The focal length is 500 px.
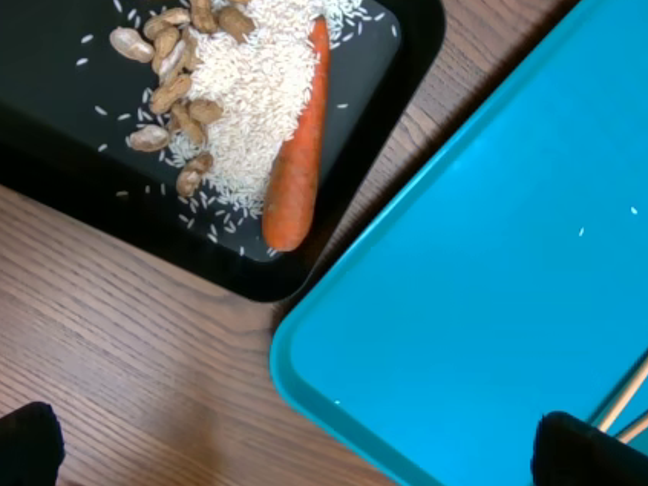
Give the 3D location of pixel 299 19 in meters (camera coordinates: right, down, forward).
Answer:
(-0.013, -0.118, 0.265)

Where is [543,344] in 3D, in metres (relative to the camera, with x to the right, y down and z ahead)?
(0.156, 0.072, 0.360)

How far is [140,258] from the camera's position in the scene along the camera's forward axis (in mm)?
303

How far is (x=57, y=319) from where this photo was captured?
12.01 inches

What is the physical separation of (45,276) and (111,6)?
16.1 centimetres

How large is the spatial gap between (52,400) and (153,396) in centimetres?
6.7

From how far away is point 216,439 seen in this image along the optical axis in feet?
1.14

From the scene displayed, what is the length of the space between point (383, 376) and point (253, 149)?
181 mm

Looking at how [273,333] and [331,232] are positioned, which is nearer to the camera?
[331,232]

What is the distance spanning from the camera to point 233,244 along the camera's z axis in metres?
0.31

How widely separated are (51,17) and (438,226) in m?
0.25

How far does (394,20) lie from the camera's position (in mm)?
282

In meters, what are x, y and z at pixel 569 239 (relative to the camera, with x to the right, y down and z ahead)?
(0.162, -0.002, 0.338)

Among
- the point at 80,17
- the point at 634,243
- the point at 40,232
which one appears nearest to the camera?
the point at 80,17

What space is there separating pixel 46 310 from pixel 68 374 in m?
0.05

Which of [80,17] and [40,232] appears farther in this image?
[40,232]

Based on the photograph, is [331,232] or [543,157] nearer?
[331,232]

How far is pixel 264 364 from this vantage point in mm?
336

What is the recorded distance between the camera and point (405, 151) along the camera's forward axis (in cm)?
30.8

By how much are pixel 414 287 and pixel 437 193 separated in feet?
0.21

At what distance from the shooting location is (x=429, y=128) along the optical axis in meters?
0.31

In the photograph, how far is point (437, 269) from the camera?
33.1 centimetres

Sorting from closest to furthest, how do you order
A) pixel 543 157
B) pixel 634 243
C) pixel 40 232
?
pixel 40 232
pixel 543 157
pixel 634 243
